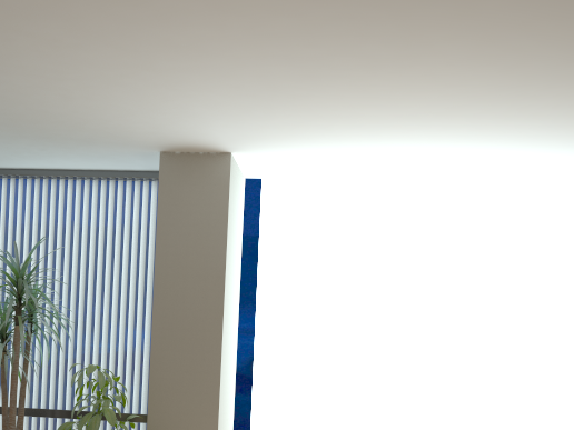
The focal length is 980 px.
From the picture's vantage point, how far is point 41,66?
6.04 m

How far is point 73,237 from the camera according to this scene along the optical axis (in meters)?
9.27

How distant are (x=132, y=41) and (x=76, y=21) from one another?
394 millimetres

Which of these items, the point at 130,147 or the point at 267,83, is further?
the point at 130,147

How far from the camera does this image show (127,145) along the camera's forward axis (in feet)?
26.7

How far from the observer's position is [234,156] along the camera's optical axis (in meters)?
8.42

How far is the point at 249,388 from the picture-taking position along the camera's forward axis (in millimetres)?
34711

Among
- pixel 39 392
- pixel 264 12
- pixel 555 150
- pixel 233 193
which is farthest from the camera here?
pixel 39 392

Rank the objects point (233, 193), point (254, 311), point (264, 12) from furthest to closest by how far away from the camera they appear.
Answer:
point (254, 311) > point (233, 193) > point (264, 12)

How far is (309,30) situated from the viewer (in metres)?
5.32

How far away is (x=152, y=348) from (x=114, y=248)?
151 cm

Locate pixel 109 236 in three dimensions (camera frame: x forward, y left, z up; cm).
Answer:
(923, 167, -19)

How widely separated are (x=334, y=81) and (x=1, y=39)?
1991mm

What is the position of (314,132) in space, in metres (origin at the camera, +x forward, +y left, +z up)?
(7.53, -0.19, 0.60)

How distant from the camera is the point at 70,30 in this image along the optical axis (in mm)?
5397

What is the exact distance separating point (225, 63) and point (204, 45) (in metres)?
0.34

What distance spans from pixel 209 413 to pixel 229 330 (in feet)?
2.81

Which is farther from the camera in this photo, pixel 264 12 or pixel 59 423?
pixel 59 423

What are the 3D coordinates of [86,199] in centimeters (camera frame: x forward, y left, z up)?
(930, 190, 15)

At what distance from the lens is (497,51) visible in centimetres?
559

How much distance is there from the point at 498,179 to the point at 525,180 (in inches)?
9.3

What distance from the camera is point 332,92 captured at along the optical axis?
21.2 feet

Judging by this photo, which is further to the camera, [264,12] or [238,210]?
[238,210]
